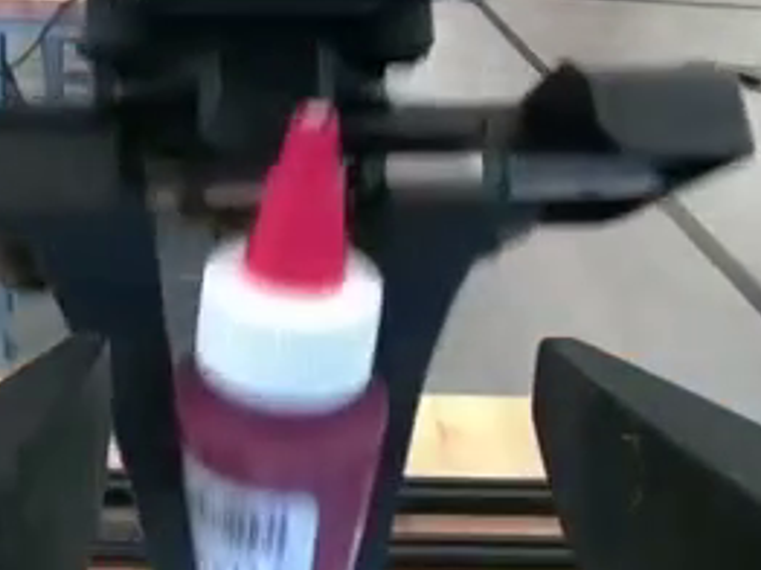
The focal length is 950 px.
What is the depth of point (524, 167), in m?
0.18
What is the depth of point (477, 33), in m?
4.34
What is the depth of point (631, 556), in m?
0.09
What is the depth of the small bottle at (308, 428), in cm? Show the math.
Actual span ≈ 3.1 cm
Opposite edges: (179, 422), (385, 433)
Apparent span = √((385 − 179)² + (433 − 422)²) = 206 px
Depth = focal length × actual span / apparent span = 950 × 3.1 / 206 = 14.3 cm
